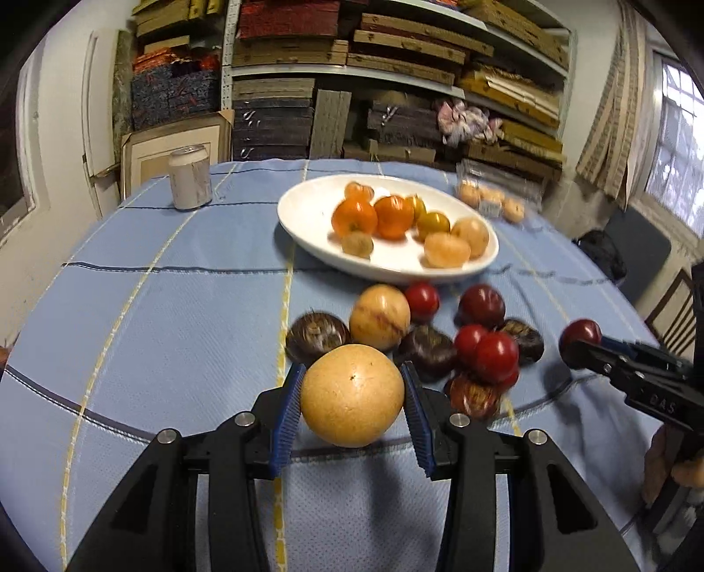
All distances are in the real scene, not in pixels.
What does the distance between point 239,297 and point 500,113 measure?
1.63 meters

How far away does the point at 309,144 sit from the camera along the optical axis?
1.18 metres

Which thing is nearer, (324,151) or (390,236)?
(390,236)

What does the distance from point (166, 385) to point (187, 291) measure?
0.316ft

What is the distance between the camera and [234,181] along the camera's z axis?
42.9 cm

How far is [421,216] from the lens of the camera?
11.50 inches

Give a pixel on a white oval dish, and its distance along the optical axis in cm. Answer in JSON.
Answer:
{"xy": [308, 220], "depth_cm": 30.7}

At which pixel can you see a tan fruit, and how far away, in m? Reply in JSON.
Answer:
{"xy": [379, 321], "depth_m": 0.163}

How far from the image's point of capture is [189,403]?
141mm

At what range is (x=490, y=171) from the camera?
0.45m

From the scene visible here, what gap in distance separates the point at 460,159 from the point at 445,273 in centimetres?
137.2

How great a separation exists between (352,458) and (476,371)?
0.296 ft

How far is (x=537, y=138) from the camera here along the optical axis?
3.541 ft

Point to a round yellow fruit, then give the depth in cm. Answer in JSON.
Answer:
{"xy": [352, 392], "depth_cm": 9.2}

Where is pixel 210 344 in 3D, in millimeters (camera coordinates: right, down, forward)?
(-105, 33, 177)

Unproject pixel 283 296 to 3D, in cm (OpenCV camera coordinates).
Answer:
(-5.9, -0.3, 22.3)

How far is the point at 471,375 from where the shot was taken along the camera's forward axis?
0.518ft

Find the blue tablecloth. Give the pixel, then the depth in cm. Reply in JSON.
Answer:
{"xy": [176, 330], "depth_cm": 18.0}

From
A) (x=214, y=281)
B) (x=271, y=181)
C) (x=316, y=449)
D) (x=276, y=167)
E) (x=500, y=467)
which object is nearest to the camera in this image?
(x=500, y=467)

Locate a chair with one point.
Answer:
(669, 298)

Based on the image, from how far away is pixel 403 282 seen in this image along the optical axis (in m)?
0.22

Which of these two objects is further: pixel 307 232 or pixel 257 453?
pixel 307 232
